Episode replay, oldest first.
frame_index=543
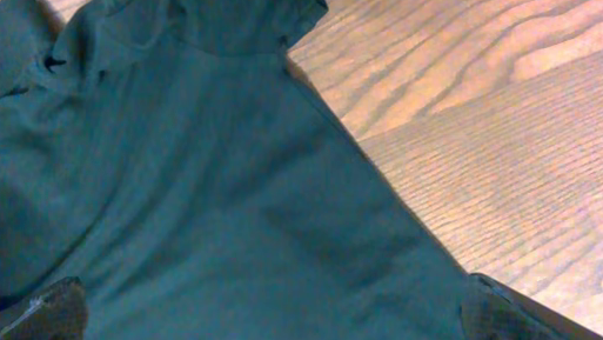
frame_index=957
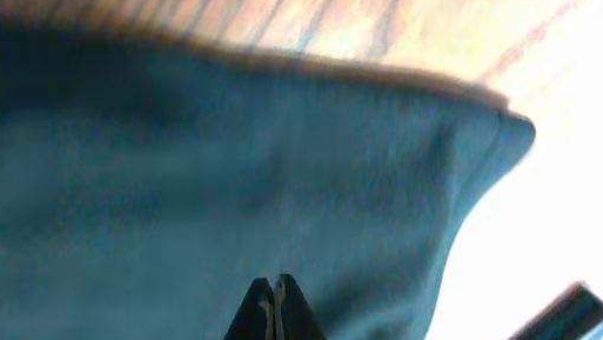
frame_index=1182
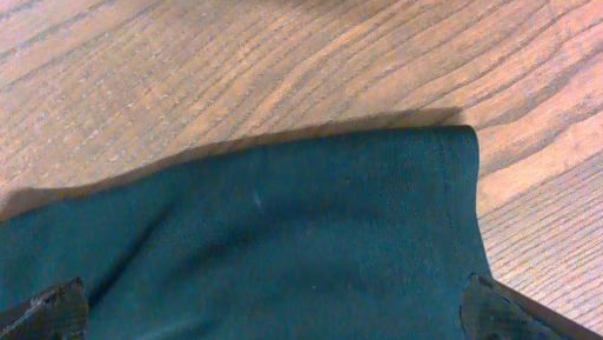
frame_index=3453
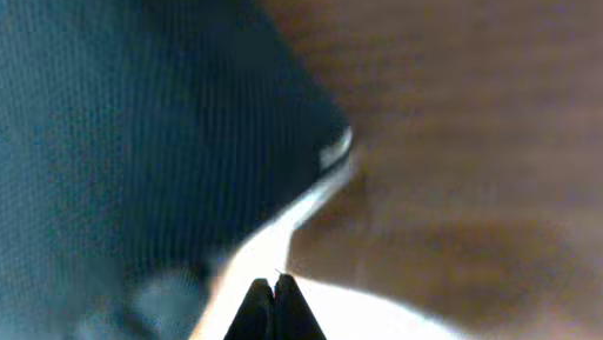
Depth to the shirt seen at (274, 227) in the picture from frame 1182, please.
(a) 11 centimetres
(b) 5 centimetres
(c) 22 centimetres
(c)
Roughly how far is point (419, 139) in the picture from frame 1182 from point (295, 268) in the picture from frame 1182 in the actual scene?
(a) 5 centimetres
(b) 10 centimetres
(b)
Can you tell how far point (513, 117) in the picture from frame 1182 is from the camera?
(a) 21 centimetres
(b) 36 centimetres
(a)
